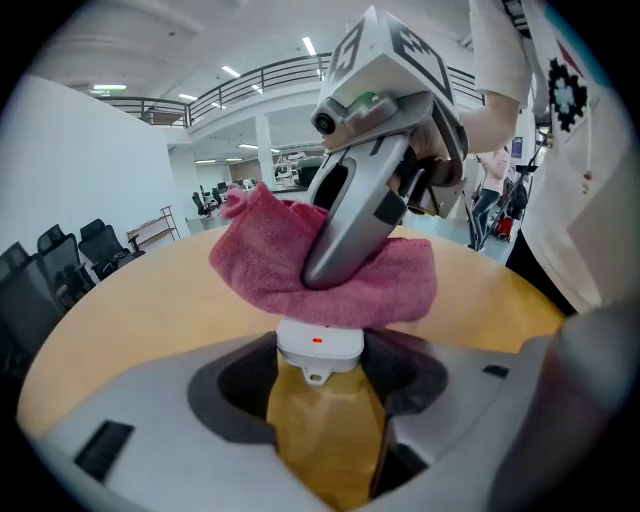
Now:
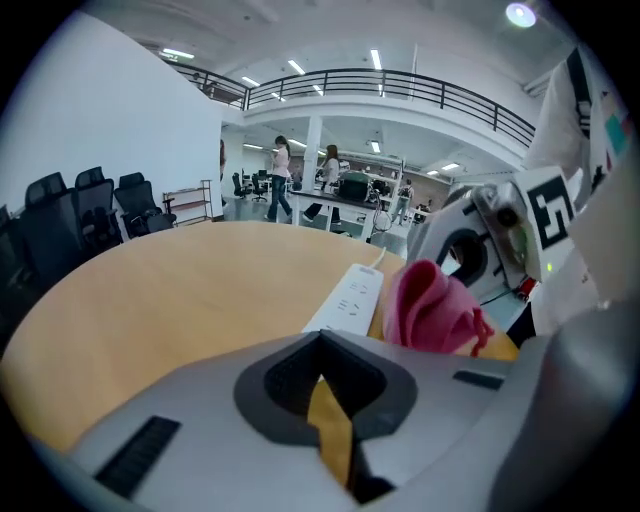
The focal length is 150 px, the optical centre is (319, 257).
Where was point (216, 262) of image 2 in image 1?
[179, 276]
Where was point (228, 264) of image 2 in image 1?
[191, 274]
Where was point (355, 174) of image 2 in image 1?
[312, 160]
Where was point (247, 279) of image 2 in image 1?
[211, 282]
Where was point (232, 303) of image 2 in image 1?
[198, 311]
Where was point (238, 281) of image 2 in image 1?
[202, 287]
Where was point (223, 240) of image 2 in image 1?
[185, 254]
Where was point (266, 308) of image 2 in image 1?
[233, 305]
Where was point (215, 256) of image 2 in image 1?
[178, 271]
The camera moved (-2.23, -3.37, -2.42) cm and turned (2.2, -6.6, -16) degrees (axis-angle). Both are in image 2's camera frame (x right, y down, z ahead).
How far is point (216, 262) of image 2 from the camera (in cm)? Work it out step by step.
Same point in image 1: (179, 276)
Lens distortion: too large to triangulate
Estimated depth ≈ 26.2 cm
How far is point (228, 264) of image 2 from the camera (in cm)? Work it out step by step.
Same point in image 1: (191, 274)
Lens distortion: too large to triangulate
Estimated depth ≈ 26.4 cm
